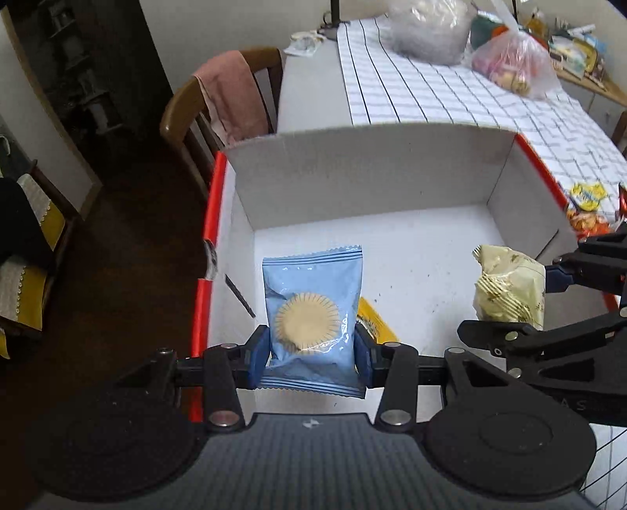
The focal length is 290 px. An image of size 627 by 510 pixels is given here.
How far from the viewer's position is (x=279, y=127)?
40.6cm

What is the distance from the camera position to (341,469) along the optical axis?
0.045 meters

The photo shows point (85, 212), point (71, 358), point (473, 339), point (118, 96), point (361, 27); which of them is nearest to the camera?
point (473, 339)

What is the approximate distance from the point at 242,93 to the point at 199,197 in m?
0.276

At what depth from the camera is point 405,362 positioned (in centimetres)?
8.8

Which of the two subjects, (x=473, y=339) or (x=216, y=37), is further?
(x=216, y=37)

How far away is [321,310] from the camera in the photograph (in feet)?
0.457

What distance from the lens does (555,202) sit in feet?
0.565

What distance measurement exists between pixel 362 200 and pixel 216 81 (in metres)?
0.514

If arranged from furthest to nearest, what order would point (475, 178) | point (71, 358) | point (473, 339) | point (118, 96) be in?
point (118, 96) → point (71, 358) → point (475, 178) → point (473, 339)

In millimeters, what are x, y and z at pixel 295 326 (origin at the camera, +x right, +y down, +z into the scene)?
(-7, 31, 137)

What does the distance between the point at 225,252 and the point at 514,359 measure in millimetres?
178

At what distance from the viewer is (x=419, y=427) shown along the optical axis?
2.24 inches

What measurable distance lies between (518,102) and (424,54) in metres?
0.238

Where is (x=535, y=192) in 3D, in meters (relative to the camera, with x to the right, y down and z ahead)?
(0.200, -0.061, 0.197)

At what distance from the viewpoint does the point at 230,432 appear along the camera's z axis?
56 mm

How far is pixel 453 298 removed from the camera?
0.794 ft

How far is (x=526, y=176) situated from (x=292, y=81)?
0.461m

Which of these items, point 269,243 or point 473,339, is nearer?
point 473,339

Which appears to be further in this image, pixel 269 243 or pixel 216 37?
pixel 216 37

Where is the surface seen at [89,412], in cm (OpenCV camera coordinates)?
(-5.2, 3.6, 4.8)

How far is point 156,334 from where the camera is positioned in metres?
1.010

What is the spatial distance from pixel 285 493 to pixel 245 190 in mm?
245
